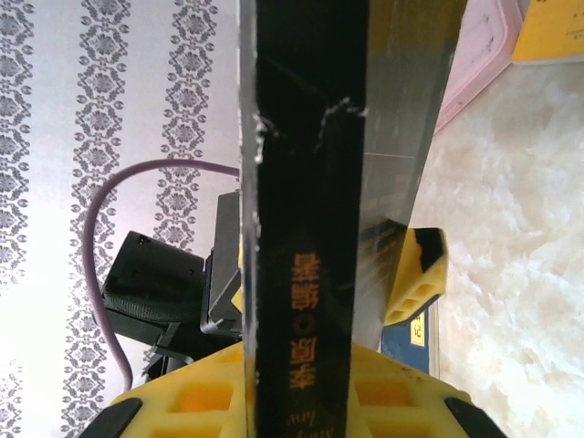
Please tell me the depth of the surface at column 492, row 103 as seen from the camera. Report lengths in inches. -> Maybe 14.8 in.
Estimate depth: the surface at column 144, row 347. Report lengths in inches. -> Around 23.6 in.
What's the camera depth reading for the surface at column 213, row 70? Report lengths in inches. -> 23.8 in, roughly.
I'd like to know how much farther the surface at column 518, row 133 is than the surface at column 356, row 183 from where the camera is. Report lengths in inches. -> 11.5 in behind.
